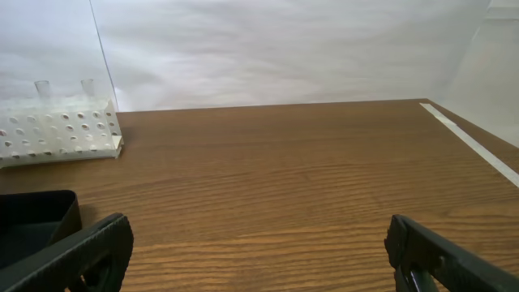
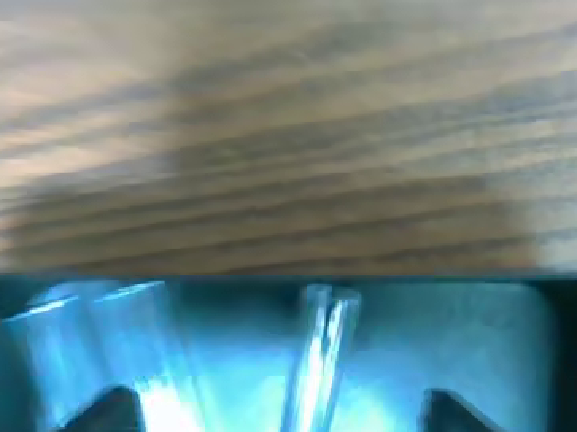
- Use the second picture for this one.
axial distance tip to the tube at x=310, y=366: 0.06 m
